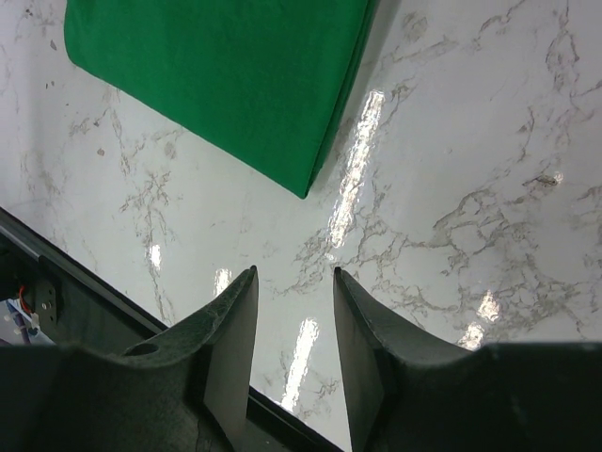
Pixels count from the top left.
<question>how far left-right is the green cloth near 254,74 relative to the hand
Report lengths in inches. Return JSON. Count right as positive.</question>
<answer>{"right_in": -0.9}</answer>
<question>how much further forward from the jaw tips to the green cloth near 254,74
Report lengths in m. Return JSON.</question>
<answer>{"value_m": 0.117}</answer>
